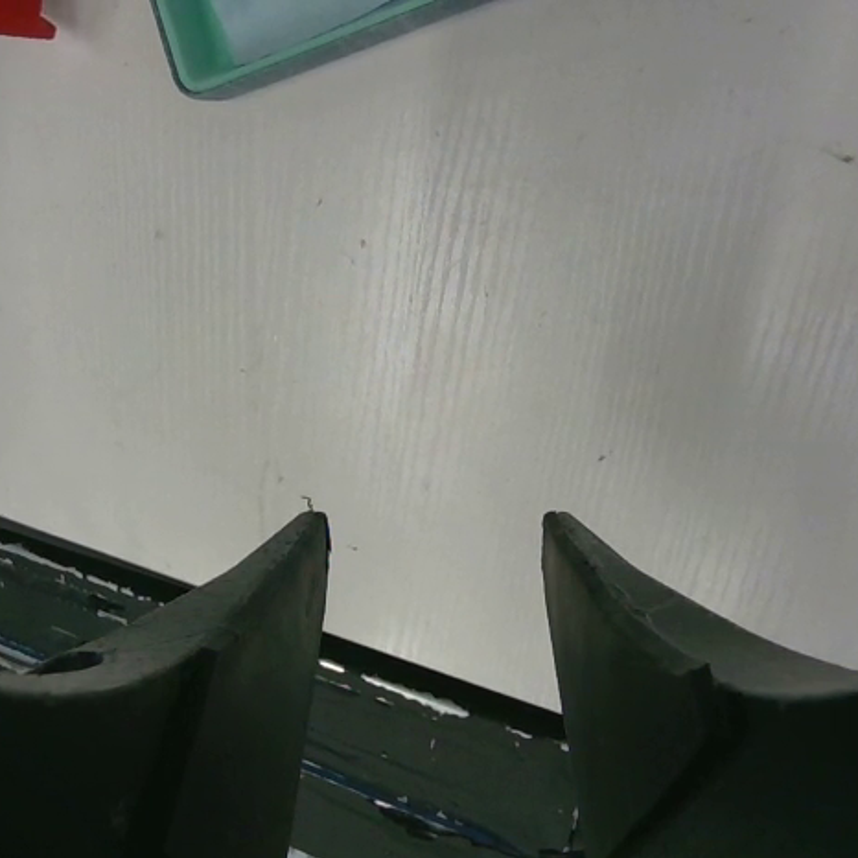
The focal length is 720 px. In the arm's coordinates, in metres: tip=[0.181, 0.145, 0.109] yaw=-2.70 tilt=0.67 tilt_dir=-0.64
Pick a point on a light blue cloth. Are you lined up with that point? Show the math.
Light blue cloth: pixel (262, 28)
Where the gripper would land if lowered vertically: (543, 407)
Offset right in the picture ≈ -0.095 m
Offset up in the picture ≈ 0.118 m
Picture right, in the arm's axes = (cos(yaw), sin(yaw)) = (cos(-2.70), sin(-2.70)) = (-0.904, -0.427)
Picture up, in the arm's axes = (-sin(yaw), cos(yaw)) = (0.427, -0.904)
Move = offset right × picture right + offset up × picture up = -0.095 × (-0.904, -0.427) + 0.118 × (0.427, -0.904) = (0.136, -0.066) m
Goal = tip + move = (0.181, 0.145) + (0.136, -0.066) = (0.317, 0.079) m
Length of the move = √(0.136² + (-0.066)²) = 0.151 m
Lined up (within 0.02 m)? 0.151 ≥ 0.02, so no
